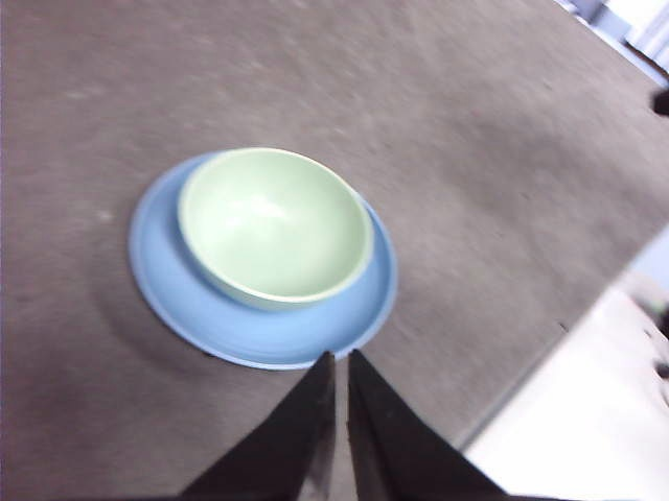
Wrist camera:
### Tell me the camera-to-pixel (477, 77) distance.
About 65.8 centimetres

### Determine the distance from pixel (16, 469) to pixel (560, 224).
About 52.3 centimetres

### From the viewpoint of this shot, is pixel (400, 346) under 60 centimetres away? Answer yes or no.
Yes

